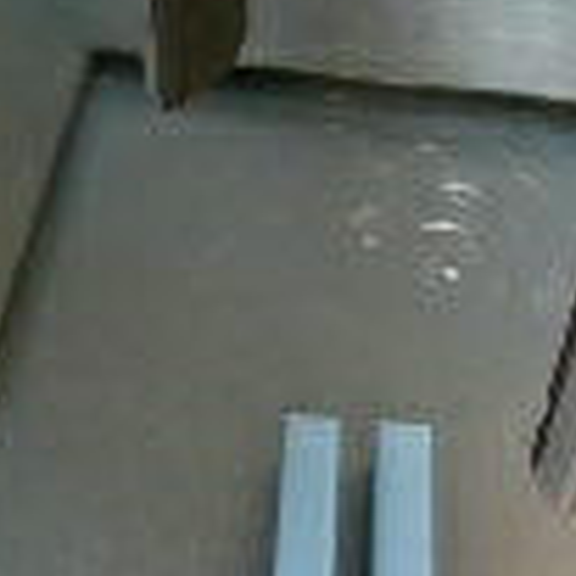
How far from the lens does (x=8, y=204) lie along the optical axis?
277 mm

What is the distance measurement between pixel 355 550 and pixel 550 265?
0.103m

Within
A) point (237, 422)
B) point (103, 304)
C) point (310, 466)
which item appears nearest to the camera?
point (310, 466)

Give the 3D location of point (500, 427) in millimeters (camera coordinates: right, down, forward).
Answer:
(62, 30, 251)

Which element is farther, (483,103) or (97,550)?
(483,103)

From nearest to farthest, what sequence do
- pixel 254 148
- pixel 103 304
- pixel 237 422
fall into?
pixel 237 422 → pixel 103 304 → pixel 254 148

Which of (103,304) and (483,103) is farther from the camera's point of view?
(483,103)

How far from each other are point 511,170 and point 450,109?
29 millimetres

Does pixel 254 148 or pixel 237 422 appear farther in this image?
pixel 254 148

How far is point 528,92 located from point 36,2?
171 mm

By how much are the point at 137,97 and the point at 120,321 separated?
8.0 centimetres

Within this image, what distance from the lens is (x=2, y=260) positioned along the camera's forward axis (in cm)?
27.0

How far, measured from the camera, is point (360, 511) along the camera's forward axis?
237 mm

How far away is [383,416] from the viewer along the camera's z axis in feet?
0.830

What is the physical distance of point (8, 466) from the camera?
0.805ft

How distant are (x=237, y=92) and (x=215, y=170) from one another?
0.106 ft

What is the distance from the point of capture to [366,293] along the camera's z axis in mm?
277

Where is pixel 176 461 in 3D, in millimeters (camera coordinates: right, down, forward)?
(-31, 37, 246)

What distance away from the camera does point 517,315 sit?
0.893ft

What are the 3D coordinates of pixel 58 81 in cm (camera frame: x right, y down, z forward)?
(-7.9, -5.3, 30.9)

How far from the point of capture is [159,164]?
0.308 meters

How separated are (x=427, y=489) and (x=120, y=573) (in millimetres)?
82

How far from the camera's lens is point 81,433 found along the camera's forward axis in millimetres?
251
